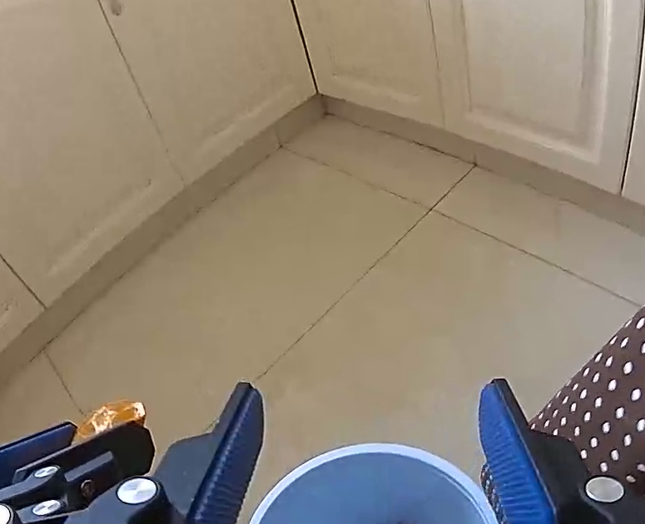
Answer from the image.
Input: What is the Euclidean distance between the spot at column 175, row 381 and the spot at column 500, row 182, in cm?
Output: Roughly 77.2 cm.
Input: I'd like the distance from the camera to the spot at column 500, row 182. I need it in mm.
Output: Roughly 1041 mm from the viewpoint.
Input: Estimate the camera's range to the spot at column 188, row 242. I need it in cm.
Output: It's about 115.5 cm away.
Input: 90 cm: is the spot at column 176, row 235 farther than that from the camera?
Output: yes
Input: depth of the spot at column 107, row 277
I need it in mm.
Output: Estimated at 1102 mm.
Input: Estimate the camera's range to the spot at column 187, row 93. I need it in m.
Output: The spot at column 187, row 93 sits about 1.049 m away.
